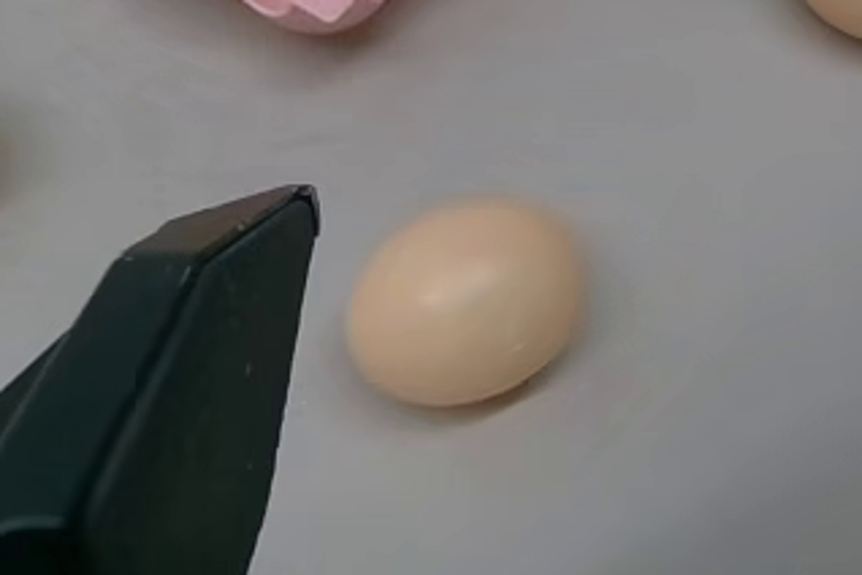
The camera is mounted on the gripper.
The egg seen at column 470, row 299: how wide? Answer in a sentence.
That'd be about 48mm.

